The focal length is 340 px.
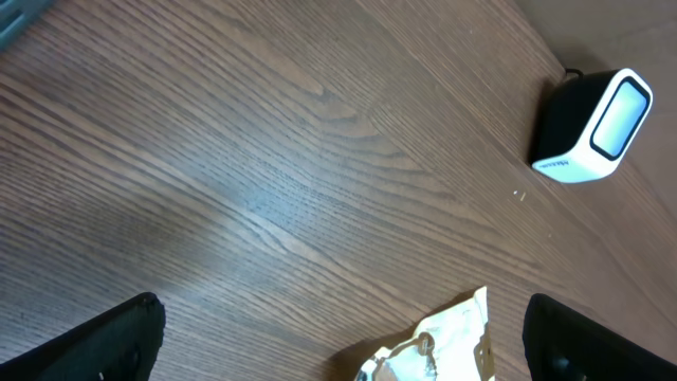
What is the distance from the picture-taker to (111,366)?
0.068m

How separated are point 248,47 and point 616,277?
639 millimetres

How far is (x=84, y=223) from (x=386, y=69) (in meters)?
0.272

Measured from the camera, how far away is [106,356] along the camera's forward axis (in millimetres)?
66

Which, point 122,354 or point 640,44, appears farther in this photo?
point 640,44

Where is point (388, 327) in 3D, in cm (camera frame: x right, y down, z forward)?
(4.7, 13.2, 33.3)

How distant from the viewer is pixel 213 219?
0.835 ft

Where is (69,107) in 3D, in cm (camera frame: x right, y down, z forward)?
(-17.0, -5.3, 21.3)

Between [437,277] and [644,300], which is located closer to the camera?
[437,277]

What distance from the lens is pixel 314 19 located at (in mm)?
291

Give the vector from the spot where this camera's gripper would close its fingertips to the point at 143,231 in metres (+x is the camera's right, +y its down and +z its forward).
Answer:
(-0.134, -0.007, 0.138)

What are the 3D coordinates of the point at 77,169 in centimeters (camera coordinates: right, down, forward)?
(-16.6, -1.4, 21.5)

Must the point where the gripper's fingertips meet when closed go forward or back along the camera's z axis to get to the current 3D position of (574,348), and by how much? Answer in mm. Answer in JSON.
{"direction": "back", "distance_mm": 27}

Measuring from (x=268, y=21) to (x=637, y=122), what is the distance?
42.8 cm

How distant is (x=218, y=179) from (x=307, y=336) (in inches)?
5.93

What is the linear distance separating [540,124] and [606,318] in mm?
340

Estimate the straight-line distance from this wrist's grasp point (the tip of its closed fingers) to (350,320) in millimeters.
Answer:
233

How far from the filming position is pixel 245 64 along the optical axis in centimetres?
26.4

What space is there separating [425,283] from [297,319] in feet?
0.463

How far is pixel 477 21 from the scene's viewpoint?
1.262 feet

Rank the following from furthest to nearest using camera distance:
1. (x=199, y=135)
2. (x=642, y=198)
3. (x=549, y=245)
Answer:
(x=642, y=198)
(x=549, y=245)
(x=199, y=135)

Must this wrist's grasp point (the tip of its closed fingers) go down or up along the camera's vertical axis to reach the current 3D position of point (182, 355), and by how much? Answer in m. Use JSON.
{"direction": "down", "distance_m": 0.084}

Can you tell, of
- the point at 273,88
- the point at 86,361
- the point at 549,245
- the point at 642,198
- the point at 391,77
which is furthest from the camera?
the point at 642,198

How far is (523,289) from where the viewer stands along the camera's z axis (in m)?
0.433

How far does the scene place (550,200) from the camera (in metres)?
0.457

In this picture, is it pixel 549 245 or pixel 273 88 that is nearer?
pixel 273 88

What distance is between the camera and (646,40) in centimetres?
39.0
